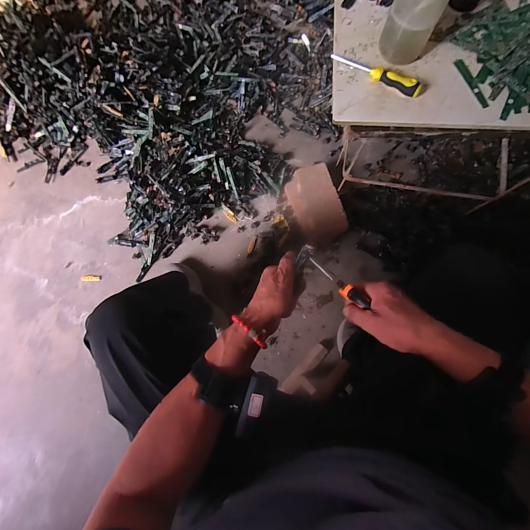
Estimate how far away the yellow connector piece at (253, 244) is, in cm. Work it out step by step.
Edges: (256, 234), (249, 254)
Real size across the line of sight: about 6.9 cm
Apparent size = sqrt((256 - 249)^2 + (254 - 234)^2) = 21 px
Focal length: about 260 px
Distance from the camera = focal length * real size / apparent size = 260 * 6.9 / 21 = 85.4 cm
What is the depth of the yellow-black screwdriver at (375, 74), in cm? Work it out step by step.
Edges: (331, 58), (422, 88)
Real size across the line of sight: about 15.9 cm
Apparent size = sqrt((422 - 331)^2 + (88 - 58)^2) = 96 px
Distance from the camera = focal length * real size / apparent size = 260 * 15.9 / 96 = 43.1 cm
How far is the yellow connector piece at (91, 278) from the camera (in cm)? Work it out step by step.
Edges: (80, 278), (101, 278)
Real size across the line of sight: about 6.8 cm
Apparent size = 101 - 80 = 21 px
Distance from the camera = focal length * real size / apparent size = 260 * 6.8 / 21 = 84.2 cm
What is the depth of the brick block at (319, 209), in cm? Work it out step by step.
Edges: (300, 167), (330, 241)
Real size across the line of sight: about 25.0 cm
Apparent size = sqrt((330 - 300)^2 + (241 - 167)^2) = 80 px
Distance from the camera = focal length * real size / apparent size = 260 * 25.0 / 80 = 81.2 cm
